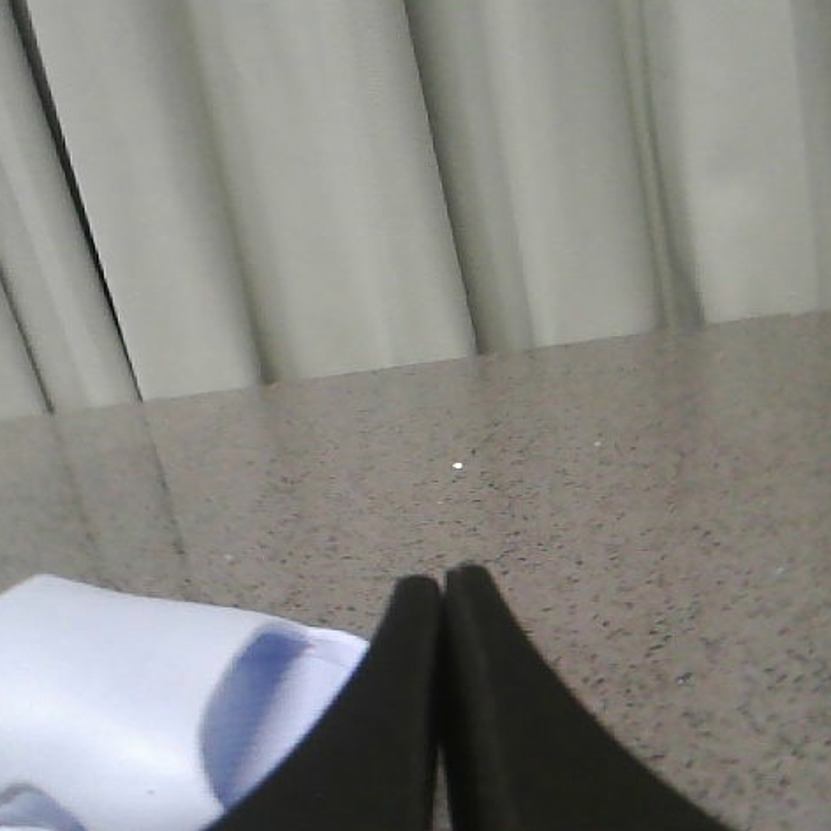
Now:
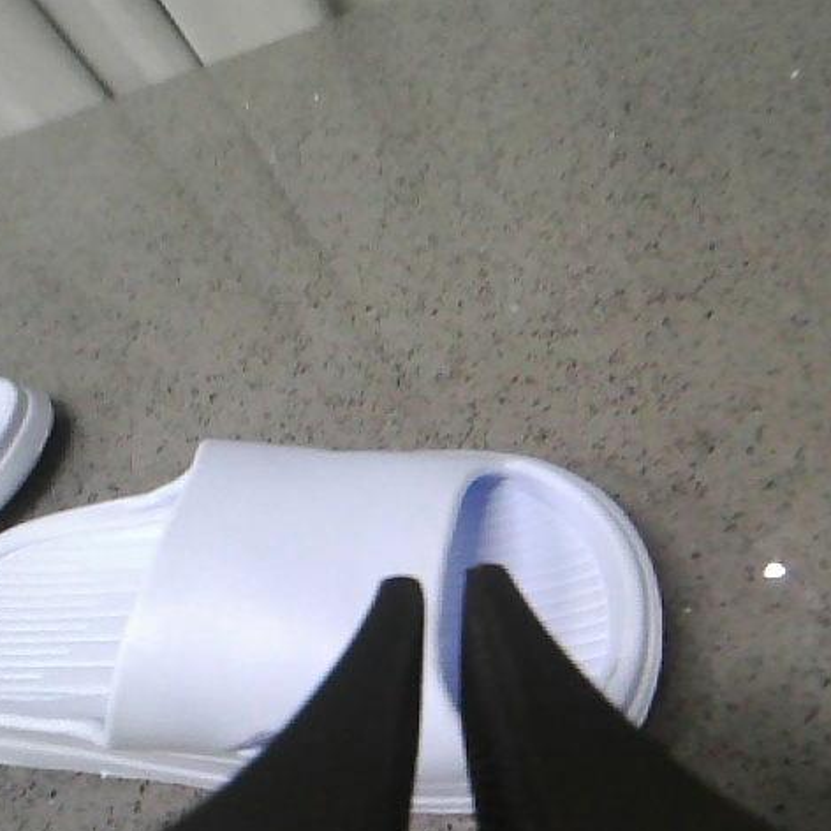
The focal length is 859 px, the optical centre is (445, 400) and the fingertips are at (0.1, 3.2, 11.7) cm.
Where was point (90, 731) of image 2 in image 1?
out of view
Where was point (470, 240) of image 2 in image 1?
[333, 520]
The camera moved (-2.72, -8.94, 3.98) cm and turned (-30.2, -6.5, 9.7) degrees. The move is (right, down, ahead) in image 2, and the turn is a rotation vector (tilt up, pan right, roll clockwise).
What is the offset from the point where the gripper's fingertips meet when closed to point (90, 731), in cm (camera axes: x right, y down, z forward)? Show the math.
In image 1: out of view, so can't triangulate
Estimated depth: about 23.3 cm
Right of the camera: about -9.5 cm
Down from the camera: about 8.9 cm
Offset = (right, down, depth) - fingertips = (-9.5, 8.9, 23.3) - (0.1, 3.2, 11.7) = (-9.6, 5.7, 11.6) cm
Between the fingers? no
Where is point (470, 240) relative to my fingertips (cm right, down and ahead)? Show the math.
In image 1: (333, 520)
Lens distortion: small
Corrected for the turn = (333, 520) rotated by (30.2, 6.5, -9.7) degrees = (411, 62)
Disparity in y = 62 - 240 = -178 px
Pixels from centre = 62 - 400 = -338 px
Depth = (focal length * move down - pixels from centre * move ahead) / disparity = (859 * (-8.94) - (-338) * 3.98) / (-178) = (-7679.46 - (-1345.24)) / (-178) = -6334.22 / (-178) = 35.6 cm
Right of the camera = (x - centre x) * depth / focal length = (470 - 445) * 35.6 / 859 = 1.0 cm
Down from the camera = (y - centre y) * depth / focal length = (240 - 400) * 35.6 / 859 = -6.6 cm
Offset = (right, down, depth) - fingertips = (1.0, -6.6, 35.6) - (0.1, 3.2, 11.7) = (0.9, -9.8, 23.9) cm
Between the fingers? no
